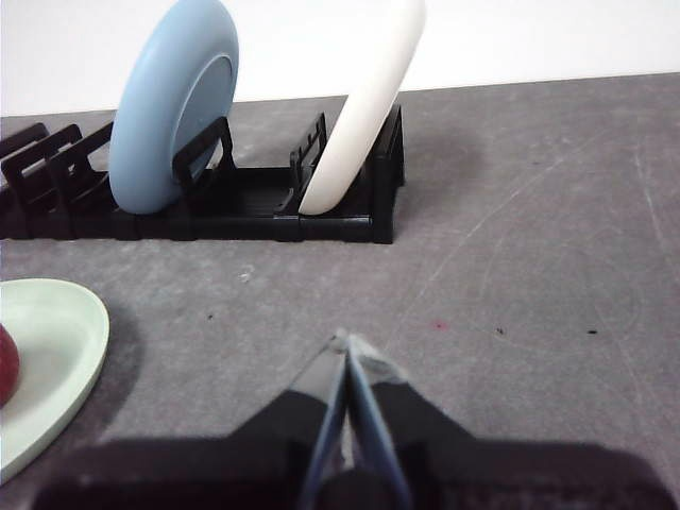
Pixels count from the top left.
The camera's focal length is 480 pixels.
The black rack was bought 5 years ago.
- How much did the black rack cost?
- The photo can't tell us what the rack cost.
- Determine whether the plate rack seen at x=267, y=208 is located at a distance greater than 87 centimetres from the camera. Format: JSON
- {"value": false}
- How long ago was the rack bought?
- 5 years ago
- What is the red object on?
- The pale green plate
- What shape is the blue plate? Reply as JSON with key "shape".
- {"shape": "round"}
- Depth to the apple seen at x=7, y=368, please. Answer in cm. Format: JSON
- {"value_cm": 27.3}
